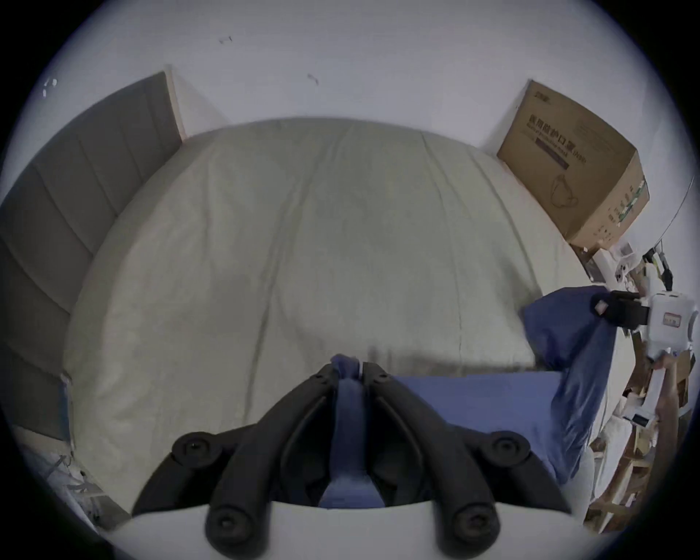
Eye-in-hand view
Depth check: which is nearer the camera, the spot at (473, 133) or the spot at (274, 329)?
The spot at (274, 329) is closer to the camera.
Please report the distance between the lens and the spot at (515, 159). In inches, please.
It's roughly 25.8 inches from the lens.
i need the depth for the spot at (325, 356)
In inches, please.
It's roughly 8.7 inches from the lens.
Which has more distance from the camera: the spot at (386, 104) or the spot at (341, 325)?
Probably the spot at (386, 104).
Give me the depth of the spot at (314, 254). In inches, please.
It's roughly 11.4 inches from the lens.
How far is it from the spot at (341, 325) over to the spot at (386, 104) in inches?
Estimated: 33.6 inches.
